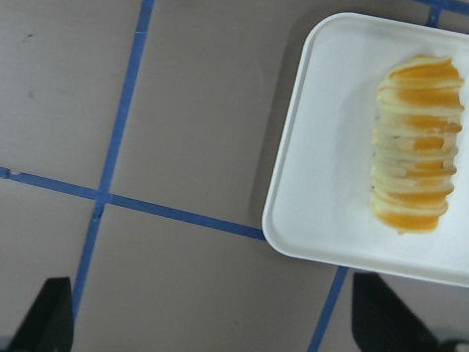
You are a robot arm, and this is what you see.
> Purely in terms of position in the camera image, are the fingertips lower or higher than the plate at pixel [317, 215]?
In the camera image, the fingertips appear lower than the plate at pixel [317, 215].
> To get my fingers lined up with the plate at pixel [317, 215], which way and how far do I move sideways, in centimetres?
To be in line with the plate at pixel [317, 215], the fingertips should slide 11.8 cm to the right.
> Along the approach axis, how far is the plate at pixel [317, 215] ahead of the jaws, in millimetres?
The gripper's remaining advance to be level with the plate at pixel [317, 215] is 259 mm.
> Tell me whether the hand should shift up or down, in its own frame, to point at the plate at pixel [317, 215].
In the tool frame, pointing straight at the plate at pixel [317, 215] requires the gripper to move down.
